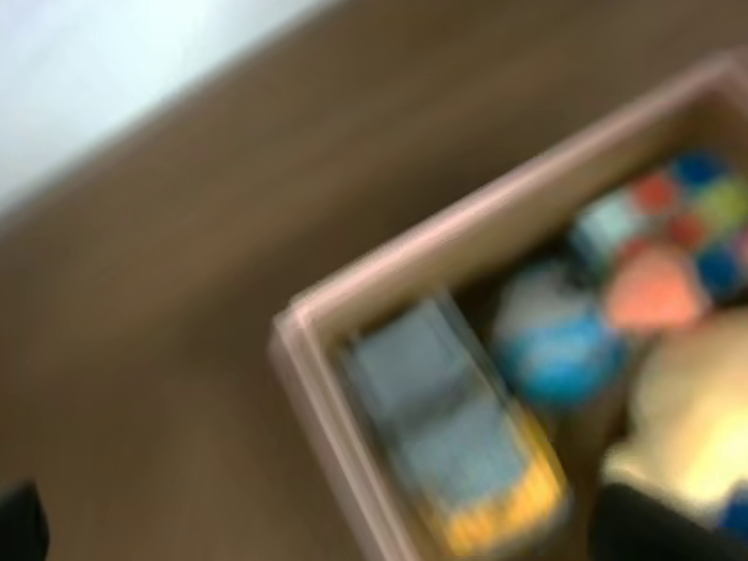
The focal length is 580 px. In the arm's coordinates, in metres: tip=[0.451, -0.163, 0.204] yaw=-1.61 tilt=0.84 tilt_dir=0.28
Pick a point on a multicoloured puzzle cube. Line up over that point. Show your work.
Multicoloured puzzle cube: at (688, 206)
Going straight down, the gripper lands at: (437, 508)
Offset right in the image ≈ 0.107 m
Offset up in the image ≈ 0.116 m
Image right, in the arm's axes = (cos(yaw), sin(yaw)) = (cos(-1.61), sin(-1.61)) = (-0.039, -0.999)
Image up, in the arm's axes = (-sin(yaw), cos(yaw)) = (0.999, -0.039)
Move = offset right × image right + offset up × image up = 0.107 × (-0.039, -0.999) + 0.116 × (0.999, -0.039) = (0.112, -0.111) m
Goal = tip + move = (0.451, -0.163) + (0.112, -0.111) = (0.563, -0.274) m
Distance to move = √(0.112² + (-0.111)²) = 0.158 m
Already lined up (within 0.02 m)? 0.158 ≥ 0.02, so no
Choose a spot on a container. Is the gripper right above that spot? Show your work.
Container: at (724, 109)
Going straight down, the gripper lands at: (437, 508)
Offset right in the image ≈ 0.117 m
Offset up in the image ≈ 0.144 m
Image right, in the arm's axes = (cos(yaw), sin(yaw)) = (cos(-1.61), sin(-1.61)) = (-0.039, -0.999)
Image up, in the arm's axes = (-sin(yaw), cos(yaw)) = (0.999, -0.039)
Move = offset right × image right + offset up × image up = 0.117 × (-0.039, -0.999) + 0.144 × (0.999, -0.039) = (0.139, -0.122) m
Goal = tip + move = (0.451, -0.163) + (0.139, -0.122) = (0.590, -0.285) m
Distance to move = √(0.139² + (-0.122)²) = 0.185 m
Lined up (within 0.02 m)? 0.185 ≥ 0.02, so no
